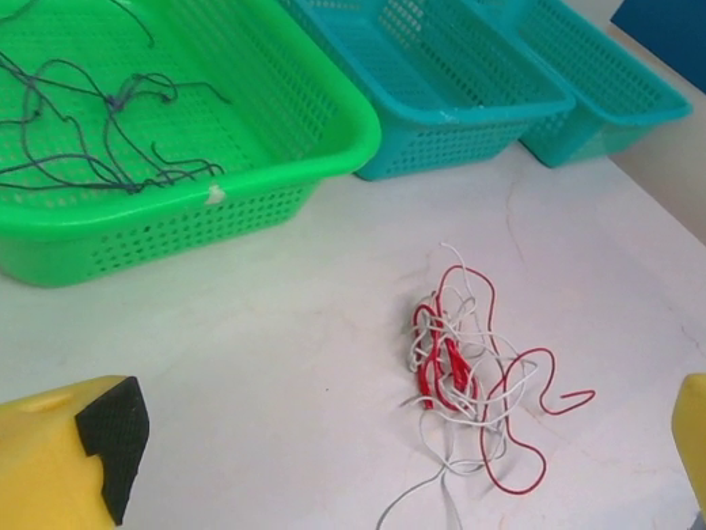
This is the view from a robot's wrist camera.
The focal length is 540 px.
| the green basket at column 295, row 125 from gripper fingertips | 13.9 in |
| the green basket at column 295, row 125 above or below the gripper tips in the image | above |
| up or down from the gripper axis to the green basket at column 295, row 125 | down |
